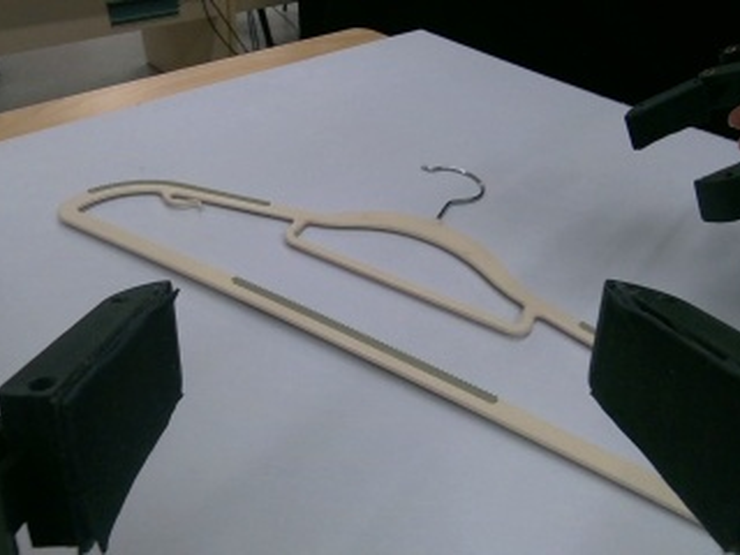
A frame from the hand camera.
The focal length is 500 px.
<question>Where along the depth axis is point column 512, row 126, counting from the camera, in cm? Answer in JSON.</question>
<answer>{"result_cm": 47}</answer>
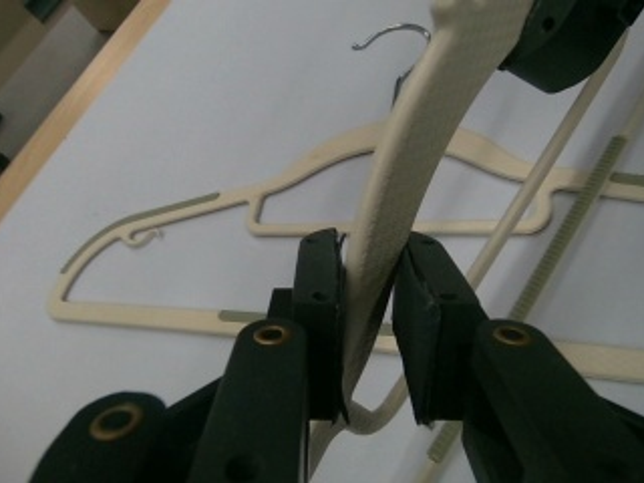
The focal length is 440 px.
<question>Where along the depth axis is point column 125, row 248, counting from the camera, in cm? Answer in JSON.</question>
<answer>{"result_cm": 28}</answer>
